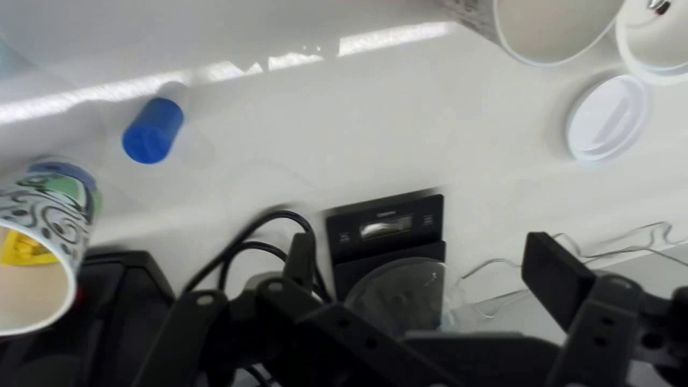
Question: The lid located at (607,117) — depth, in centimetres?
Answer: 39.5 centimetres.

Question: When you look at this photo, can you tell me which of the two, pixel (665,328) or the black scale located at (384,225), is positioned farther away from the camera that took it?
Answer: The black scale located at (384,225).

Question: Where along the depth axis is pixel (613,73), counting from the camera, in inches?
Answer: 14.7 inches.

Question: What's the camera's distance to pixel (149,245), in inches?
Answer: 14.4 inches.

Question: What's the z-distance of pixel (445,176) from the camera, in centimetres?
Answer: 39.3 centimetres.

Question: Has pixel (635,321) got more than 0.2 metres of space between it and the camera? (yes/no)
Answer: No.

